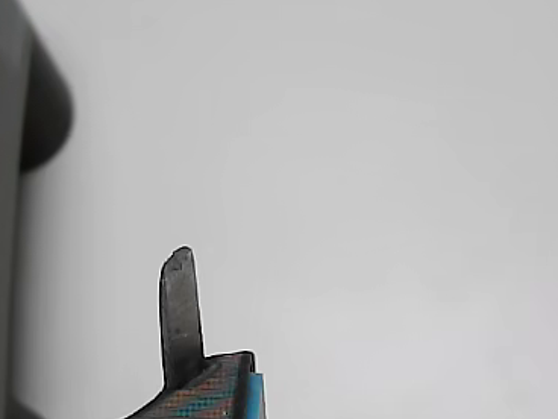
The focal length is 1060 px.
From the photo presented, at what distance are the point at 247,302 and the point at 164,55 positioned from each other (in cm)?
9.9

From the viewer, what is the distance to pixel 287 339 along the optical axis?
31.3cm

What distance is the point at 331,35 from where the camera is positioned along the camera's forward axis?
1.176 ft

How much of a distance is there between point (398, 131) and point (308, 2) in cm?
6.2

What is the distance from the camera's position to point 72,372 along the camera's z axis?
321mm

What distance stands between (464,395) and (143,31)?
17.4 centimetres

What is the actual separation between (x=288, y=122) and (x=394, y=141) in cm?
3.6

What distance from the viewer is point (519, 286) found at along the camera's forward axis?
1.012 feet

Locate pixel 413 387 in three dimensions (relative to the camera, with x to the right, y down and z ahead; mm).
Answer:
(39, 52, 300)

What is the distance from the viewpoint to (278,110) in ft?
1.14

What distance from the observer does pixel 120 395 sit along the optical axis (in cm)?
31.5

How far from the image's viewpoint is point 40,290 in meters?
0.33

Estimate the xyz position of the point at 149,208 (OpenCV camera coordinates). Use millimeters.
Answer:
(-42, 0, 340)

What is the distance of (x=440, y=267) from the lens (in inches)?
12.40

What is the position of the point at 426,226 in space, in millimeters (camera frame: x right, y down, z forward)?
(45, 5, 322)

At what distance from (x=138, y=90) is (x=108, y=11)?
4.0cm

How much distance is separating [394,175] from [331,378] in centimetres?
6.9

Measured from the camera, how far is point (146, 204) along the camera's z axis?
0.34 metres
